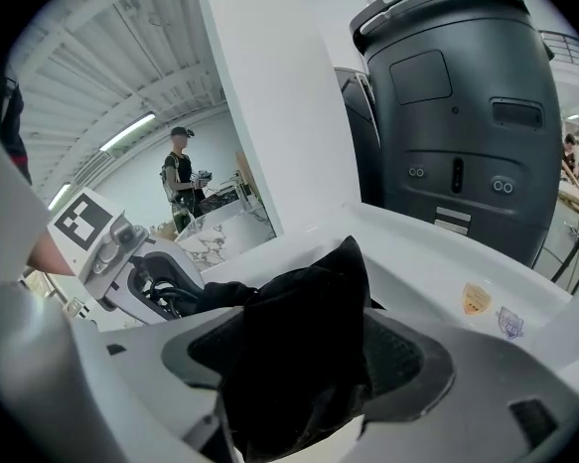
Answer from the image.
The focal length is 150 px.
(1) How far does point (185, 249) lie from the point of view of this shot, in inches? Just the number.
Solution: 22.3
(2) Work out how far point (386, 236) is from the camera's viewpoint. (in inches) Just the number.
Solution: 9.6
(3) Checking: how far is point (338, 237) from my camera right now, in inches? Just the number.
Solution: 11.7
(4) Do you think point (436, 238) or point (412, 175) is closer to the camera?
Solution: point (436, 238)
